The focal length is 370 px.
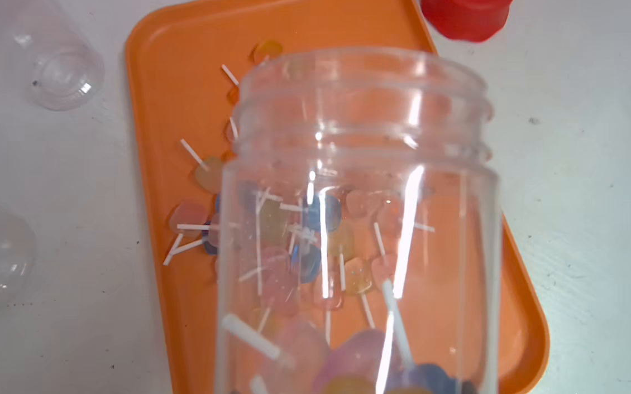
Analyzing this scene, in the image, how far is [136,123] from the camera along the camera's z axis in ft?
0.863

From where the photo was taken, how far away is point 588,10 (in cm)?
30.7

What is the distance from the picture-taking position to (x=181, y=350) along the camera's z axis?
0.227 meters

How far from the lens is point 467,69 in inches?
10.64

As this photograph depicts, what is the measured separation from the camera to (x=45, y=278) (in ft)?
0.797

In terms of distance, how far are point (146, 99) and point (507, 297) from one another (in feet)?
0.918

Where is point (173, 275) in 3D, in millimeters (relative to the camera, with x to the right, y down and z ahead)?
(-89, 47, 240)

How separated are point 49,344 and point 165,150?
13.1cm

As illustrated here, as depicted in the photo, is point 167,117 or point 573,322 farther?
point 167,117

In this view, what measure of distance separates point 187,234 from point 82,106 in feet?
0.413

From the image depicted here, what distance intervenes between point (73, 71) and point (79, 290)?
6.01 inches

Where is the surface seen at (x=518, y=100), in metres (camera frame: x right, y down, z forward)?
(0.156, -0.069, 0.282)

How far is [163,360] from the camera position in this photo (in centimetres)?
22.7

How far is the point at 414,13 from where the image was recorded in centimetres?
29.6

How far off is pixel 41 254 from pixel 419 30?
1.001ft

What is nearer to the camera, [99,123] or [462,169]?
[462,169]

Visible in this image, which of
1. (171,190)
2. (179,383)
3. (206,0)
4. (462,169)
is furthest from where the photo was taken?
(206,0)

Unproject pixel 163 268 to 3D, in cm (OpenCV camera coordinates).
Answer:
(-9.5, 4.2, 24.0)

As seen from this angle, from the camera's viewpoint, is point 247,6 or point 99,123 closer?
point 99,123

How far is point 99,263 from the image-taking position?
0.805 ft

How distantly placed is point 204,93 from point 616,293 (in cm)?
31.1

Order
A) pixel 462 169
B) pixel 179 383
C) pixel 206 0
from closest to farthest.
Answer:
pixel 462 169
pixel 179 383
pixel 206 0

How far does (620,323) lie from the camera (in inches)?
9.16
